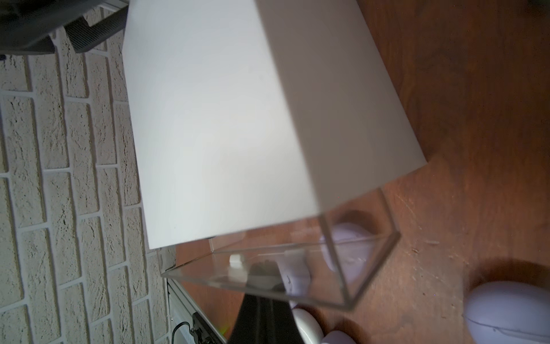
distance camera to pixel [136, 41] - 5.4 in
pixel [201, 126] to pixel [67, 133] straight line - 22.9 in
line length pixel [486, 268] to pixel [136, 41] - 10.6 in
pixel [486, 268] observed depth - 4.7 in
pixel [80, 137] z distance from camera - 18.4 in
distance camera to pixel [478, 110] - 4.7 in
